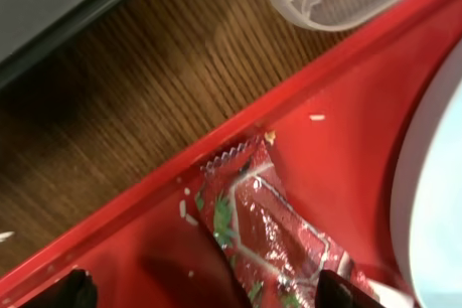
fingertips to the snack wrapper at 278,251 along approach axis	2.3 cm
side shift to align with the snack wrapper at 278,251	2.7 cm right
